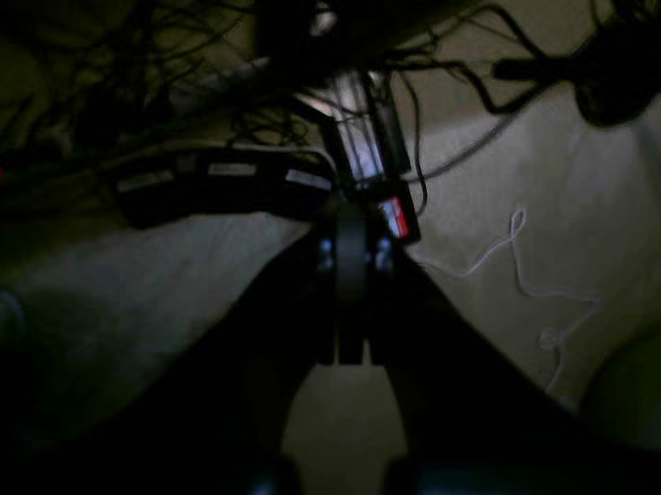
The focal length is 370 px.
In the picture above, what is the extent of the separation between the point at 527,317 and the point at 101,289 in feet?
2.590

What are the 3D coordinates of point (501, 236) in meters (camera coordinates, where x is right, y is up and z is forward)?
(0.331, 0.021, 0.708)

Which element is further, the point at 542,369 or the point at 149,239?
the point at 542,369

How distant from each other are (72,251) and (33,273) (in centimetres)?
6.6

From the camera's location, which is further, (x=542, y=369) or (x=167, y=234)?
(x=542, y=369)

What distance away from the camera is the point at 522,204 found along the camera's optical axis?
2.297ft

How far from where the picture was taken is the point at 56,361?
617mm

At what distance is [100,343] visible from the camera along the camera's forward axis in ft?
2.033

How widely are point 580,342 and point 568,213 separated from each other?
1.011ft

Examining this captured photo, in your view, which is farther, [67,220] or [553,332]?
[553,332]

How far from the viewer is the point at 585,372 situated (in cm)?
84.0

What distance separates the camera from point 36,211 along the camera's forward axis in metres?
0.552

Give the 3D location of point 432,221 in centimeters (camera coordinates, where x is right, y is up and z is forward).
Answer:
(18.5, 4.8, 67.3)

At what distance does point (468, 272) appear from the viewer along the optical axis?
71.6cm

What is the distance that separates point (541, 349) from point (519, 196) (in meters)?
0.351

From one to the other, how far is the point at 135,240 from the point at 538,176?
0.712 meters

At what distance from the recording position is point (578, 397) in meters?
0.857

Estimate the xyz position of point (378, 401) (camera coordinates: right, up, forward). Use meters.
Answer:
(0.090, -0.286, 0.688)

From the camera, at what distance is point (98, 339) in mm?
617

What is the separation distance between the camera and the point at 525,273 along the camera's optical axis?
737 millimetres

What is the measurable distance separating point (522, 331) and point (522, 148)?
37.8 centimetres
